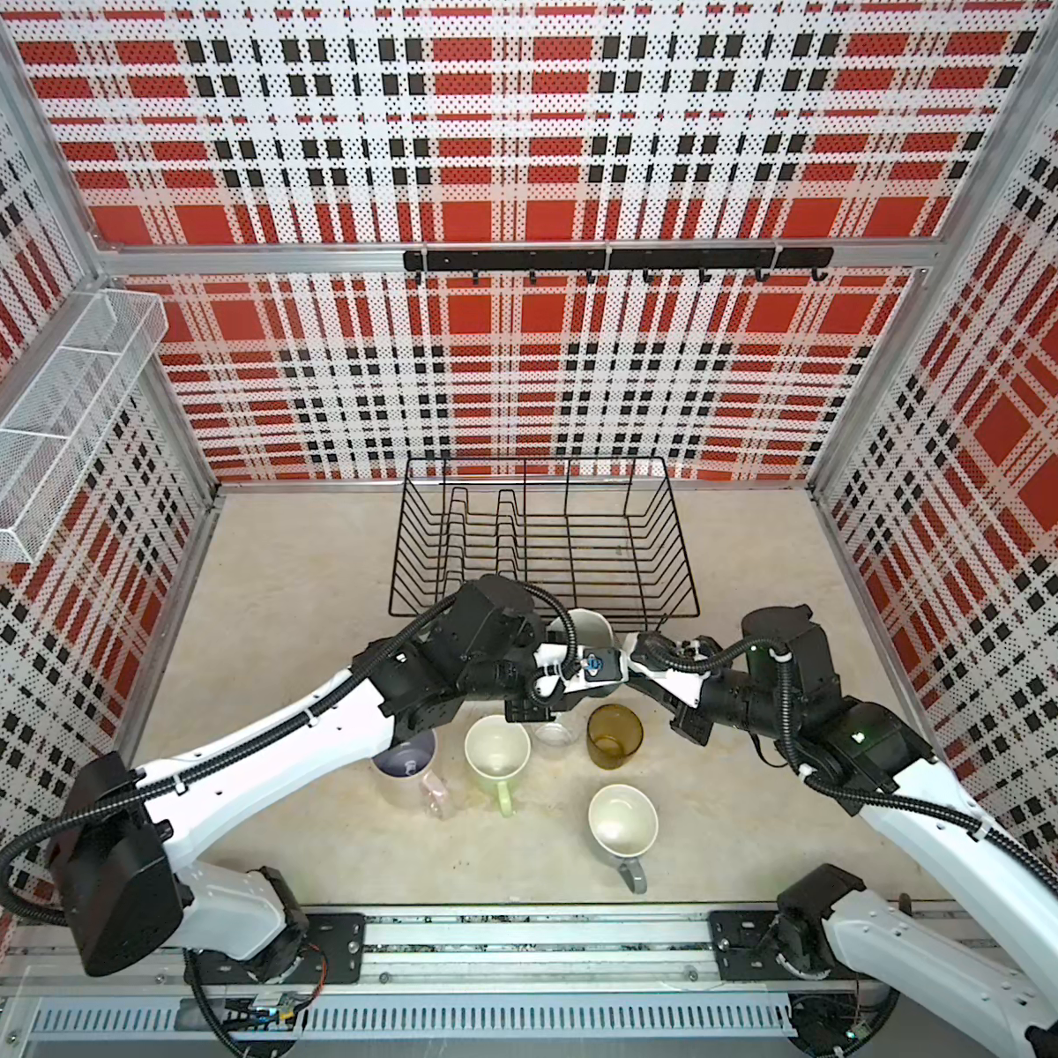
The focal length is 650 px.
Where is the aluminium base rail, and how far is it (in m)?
(435, 978), 0.746 m
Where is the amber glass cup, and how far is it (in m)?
(614, 733), 0.901 m
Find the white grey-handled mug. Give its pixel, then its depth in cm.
(623, 821), 85.1 cm
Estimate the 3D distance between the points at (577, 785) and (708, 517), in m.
0.567
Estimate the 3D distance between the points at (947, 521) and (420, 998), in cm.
94.8
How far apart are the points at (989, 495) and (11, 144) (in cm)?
130.8
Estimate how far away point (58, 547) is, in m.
0.853
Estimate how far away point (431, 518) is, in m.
1.148
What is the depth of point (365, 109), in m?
0.784
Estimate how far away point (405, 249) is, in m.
0.895
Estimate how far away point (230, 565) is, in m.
1.135
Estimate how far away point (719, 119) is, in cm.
79.7
